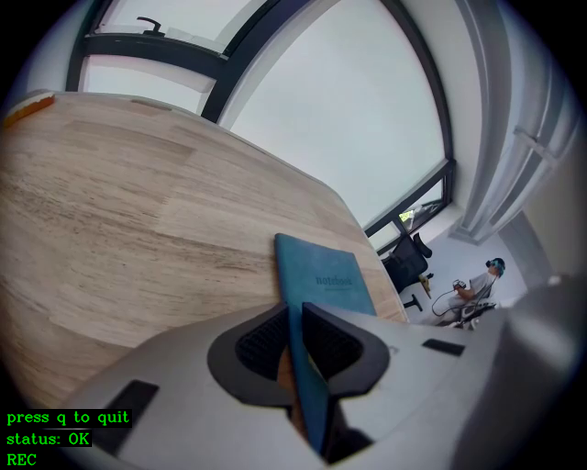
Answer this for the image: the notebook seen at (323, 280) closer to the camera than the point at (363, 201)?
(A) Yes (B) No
(A) Yes
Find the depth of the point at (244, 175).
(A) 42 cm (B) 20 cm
(B) 20 cm
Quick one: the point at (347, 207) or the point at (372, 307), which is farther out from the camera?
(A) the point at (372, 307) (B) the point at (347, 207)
(B) the point at (347, 207)
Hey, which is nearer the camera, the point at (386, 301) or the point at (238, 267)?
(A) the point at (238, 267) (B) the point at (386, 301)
(A) the point at (238, 267)
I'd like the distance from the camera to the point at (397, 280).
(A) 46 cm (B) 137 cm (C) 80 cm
(B) 137 cm
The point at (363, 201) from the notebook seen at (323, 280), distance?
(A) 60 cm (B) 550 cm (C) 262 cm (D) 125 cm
(D) 125 cm
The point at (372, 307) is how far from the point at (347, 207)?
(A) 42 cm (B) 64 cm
(A) 42 cm
